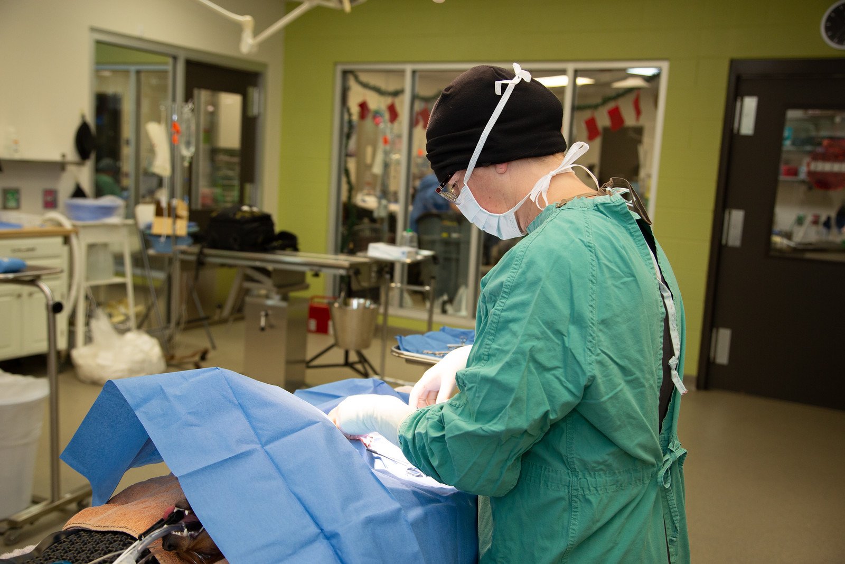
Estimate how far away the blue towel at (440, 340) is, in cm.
244.5
